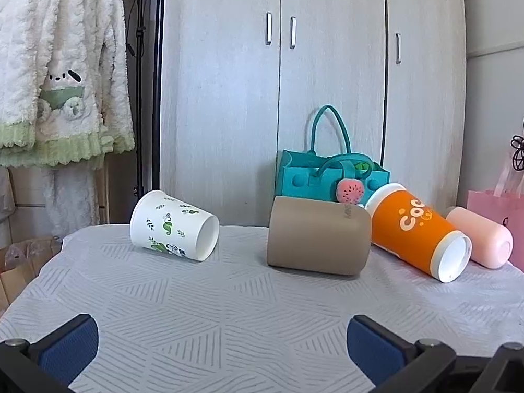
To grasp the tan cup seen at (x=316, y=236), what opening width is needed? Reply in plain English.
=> In reality, the tan cup seen at (x=316, y=236) is 0.072 metres wide.
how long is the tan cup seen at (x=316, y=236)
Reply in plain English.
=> The length of the tan cup seen at (x=316, y=236) is about 0.104 metres.
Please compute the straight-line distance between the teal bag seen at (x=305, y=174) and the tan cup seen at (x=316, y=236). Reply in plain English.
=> The segment joining the teal bag seen at (x=305, y=174) and the tan cup seen at (x=316, y=236) has a length of 0.592 metres.
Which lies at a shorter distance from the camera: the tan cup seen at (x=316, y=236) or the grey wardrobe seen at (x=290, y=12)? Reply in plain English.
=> Of the tan cup seen at (x=316, y=236) and the grey wardrobe seen at (x=290, y=12), the lower depth value goes to the tan cup.
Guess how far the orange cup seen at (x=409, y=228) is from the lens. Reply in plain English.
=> From the viewpoint of this photo, the orange cup seen at (x=409, y=228) is 0.413 metres away.
